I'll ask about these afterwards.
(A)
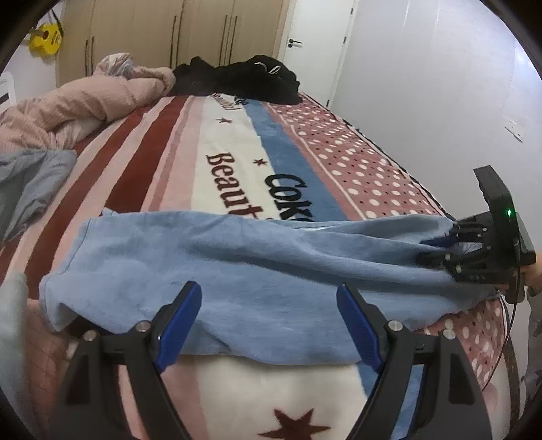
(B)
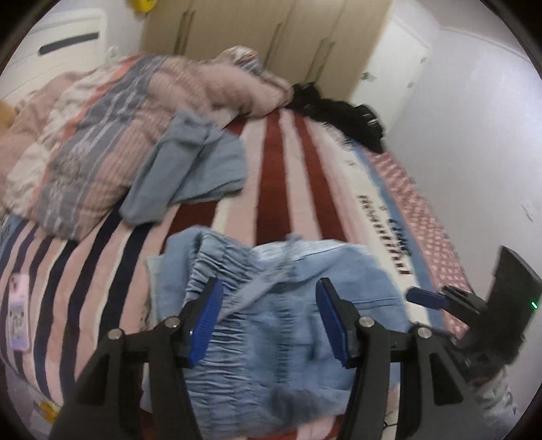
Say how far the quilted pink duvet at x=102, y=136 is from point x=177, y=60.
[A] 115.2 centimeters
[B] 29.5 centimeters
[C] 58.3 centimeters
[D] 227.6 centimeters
[B] 29.5 centimeters
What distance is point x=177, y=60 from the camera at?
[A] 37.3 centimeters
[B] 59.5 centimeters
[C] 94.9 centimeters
[A] 37.3 centimeters
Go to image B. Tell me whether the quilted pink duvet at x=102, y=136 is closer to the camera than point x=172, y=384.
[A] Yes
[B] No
[B] No
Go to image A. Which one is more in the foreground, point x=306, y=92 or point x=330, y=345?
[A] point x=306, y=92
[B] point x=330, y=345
[B] point x=330, y=345
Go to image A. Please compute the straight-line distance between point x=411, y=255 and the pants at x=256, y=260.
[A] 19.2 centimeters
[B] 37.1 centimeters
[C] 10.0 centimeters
[A] 19.2 centimeters
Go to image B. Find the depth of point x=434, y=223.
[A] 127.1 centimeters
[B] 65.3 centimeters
[B] 65.3 centimeters
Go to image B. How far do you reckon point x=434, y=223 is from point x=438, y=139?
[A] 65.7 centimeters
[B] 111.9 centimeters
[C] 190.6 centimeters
[C] 190.6 centimeters
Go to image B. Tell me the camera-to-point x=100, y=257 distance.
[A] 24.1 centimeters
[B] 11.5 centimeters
[A] 24.1 centimeters
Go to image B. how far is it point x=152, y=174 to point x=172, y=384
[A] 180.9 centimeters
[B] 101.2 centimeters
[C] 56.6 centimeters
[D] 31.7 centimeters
[D] 31.7 centimeters
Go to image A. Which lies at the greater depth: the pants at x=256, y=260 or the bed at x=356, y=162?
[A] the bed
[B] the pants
[A] the bed
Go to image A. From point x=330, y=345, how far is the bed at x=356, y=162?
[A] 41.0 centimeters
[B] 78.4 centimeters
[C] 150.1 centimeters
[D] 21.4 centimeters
[A] 41.0 centimeters
